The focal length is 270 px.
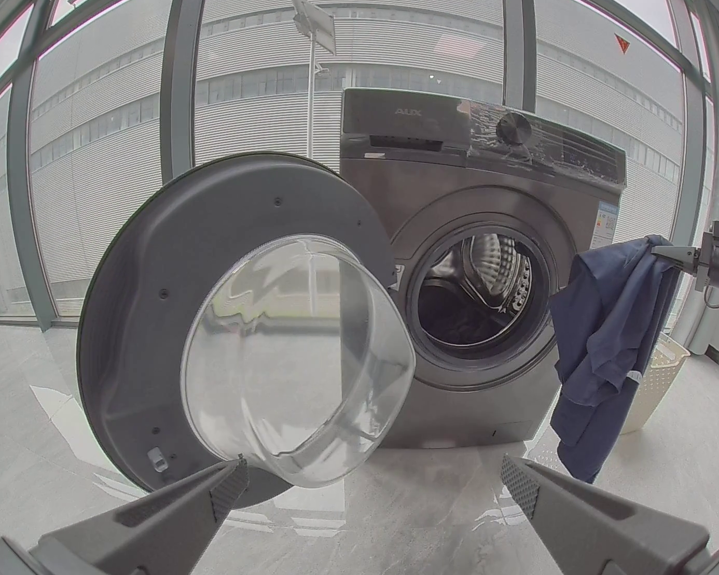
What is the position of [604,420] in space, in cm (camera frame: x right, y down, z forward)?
(43.3, 21.9, 32.8)

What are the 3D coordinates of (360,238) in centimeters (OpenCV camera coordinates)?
(0.2, -6.5, 35.7)

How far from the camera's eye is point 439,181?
44.0 cm

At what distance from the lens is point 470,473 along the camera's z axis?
0.586 metres

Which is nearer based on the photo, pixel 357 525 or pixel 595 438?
pixel 595 438

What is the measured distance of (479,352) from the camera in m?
0.595

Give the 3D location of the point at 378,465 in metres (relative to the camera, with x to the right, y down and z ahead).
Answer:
(0.049, 0.473, 0.622)

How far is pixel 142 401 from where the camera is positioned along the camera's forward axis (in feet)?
0.557

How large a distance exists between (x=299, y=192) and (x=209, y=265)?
11.2 centimetres

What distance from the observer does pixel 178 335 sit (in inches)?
7.56

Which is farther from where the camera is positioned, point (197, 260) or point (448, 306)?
point (448, 306)

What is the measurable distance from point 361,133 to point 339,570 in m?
0.812

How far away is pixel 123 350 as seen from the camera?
157 mm

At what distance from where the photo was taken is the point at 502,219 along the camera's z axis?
0.462 meters

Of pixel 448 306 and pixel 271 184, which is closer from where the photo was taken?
pixel 271 184

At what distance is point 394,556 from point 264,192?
0.676m

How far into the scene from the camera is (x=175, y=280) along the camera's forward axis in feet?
0.603

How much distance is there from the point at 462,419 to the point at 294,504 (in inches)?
18.64

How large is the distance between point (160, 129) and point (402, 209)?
1.168 meters

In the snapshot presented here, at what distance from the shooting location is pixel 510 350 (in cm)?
55.0

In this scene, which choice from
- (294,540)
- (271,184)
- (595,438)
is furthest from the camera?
(294,540)

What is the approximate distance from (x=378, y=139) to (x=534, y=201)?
303mm

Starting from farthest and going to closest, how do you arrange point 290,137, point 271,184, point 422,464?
point 290,137 → point 422,464 → point 271,184
